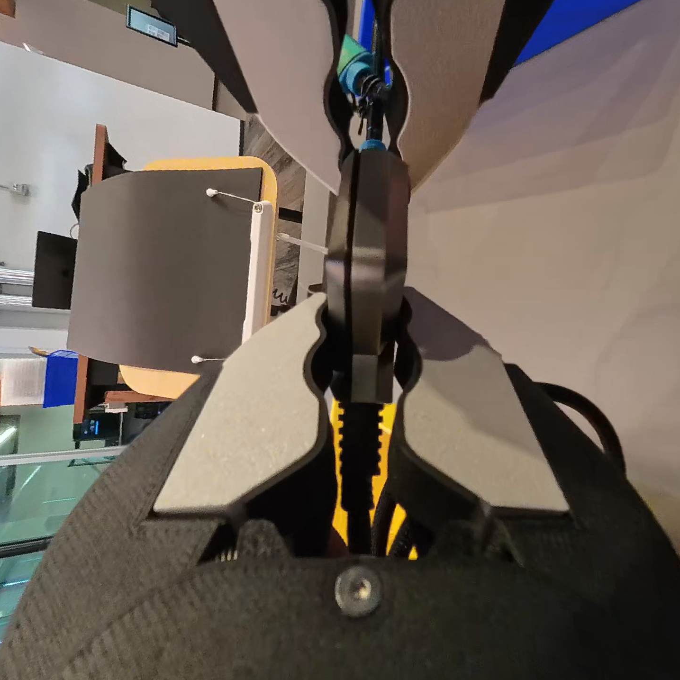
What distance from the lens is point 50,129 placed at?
3.916 metres

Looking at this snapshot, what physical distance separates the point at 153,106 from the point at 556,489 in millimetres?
5381

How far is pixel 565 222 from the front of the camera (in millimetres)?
302

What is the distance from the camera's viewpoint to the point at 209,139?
454.9 centimetres

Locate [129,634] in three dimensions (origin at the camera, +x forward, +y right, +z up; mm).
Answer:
(48, -24, -35)

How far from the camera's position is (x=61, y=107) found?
3.930 m

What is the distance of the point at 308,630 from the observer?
0.047m

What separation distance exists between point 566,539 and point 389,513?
0.240ft

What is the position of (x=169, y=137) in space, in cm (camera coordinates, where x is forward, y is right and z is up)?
(436.1, -190.2, 231.3)

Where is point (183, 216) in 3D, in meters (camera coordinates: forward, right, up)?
(0.550, -0.219, 0.178)

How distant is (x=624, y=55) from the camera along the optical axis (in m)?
0.262

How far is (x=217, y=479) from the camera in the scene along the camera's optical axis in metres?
0.069

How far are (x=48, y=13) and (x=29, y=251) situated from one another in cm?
319.9

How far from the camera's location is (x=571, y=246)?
296 mm

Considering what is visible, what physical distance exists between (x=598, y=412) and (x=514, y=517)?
0.426 ft

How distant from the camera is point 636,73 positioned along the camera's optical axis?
255 millimetres

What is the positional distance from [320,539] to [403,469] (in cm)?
2.9

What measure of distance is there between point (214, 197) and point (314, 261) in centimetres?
28.0
